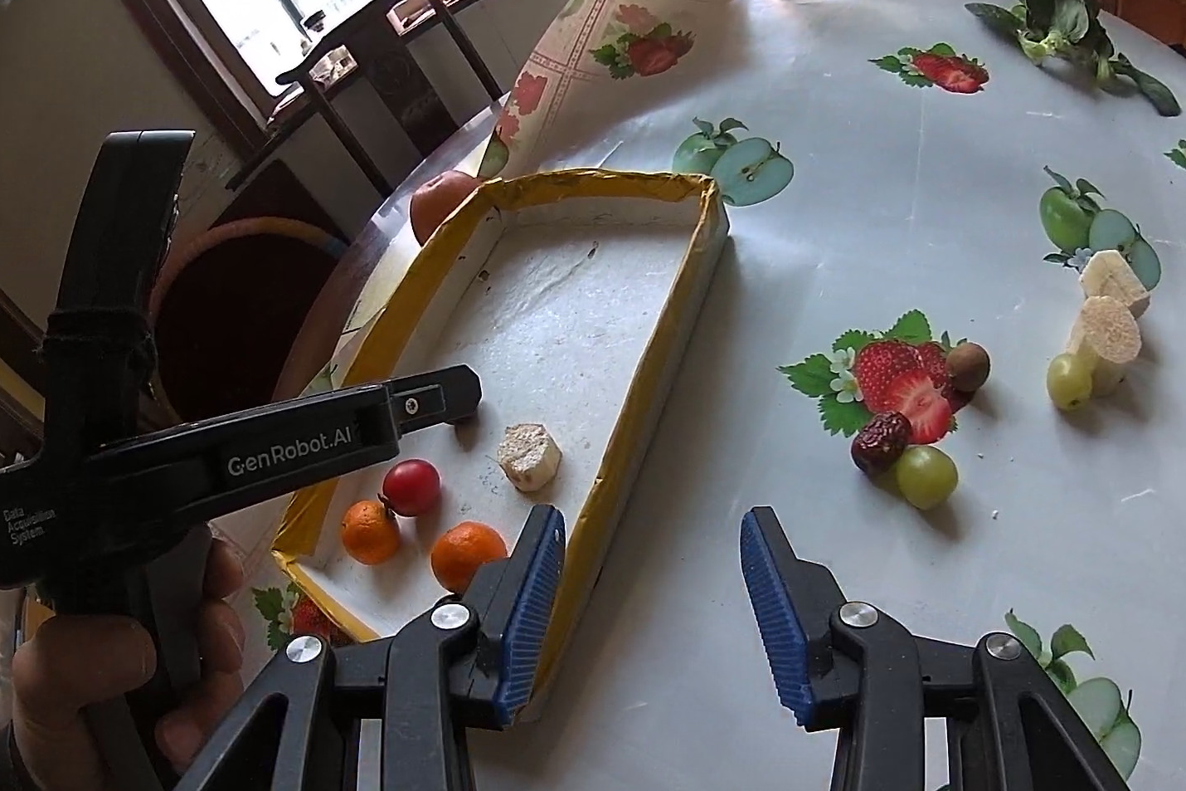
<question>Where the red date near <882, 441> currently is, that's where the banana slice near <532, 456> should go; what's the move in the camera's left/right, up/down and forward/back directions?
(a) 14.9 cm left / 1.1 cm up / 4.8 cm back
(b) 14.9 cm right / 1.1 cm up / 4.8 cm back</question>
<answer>b</answer>
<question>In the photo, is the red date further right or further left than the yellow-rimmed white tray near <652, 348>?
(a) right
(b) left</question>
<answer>a</answer>
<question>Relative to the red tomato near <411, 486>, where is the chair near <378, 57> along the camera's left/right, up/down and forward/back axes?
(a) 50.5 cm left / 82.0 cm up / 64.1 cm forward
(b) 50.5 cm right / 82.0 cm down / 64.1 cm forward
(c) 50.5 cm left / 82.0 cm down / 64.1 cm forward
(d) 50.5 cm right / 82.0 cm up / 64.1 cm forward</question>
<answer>a</answer>
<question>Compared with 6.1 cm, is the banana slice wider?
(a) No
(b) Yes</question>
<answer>a</answer>
